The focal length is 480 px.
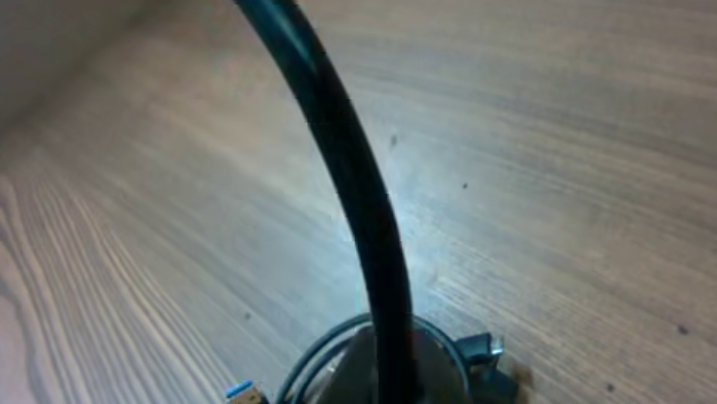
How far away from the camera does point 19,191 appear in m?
0.625

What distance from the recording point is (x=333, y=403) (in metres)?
0.066

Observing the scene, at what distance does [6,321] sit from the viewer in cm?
48.7

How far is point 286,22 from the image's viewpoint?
6.2 cm

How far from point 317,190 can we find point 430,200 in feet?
0.340

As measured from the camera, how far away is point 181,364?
1.202 ft

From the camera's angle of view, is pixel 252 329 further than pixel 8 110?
No

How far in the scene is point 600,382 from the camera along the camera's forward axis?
0.793 ft

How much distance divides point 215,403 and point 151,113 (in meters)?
0.387

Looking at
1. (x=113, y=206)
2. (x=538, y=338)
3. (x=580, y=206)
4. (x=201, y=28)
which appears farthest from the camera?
(x=201, y=28)

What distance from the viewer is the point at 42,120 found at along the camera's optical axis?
2.366 ft

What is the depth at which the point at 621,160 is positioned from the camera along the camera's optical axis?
29.9cm

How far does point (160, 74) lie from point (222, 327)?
0.410 metres

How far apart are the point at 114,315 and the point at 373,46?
34.0 cm

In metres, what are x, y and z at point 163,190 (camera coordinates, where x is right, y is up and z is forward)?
(-0.194, 0.013, 0.497)

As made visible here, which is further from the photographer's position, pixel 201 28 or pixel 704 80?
pixel 201 28

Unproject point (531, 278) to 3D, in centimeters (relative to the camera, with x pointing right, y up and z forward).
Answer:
(10.5, -4.6, 28.6)

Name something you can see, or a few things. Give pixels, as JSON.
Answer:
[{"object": "blue USB plug", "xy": [244, 400]}, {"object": "strand", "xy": [328, 132]}]
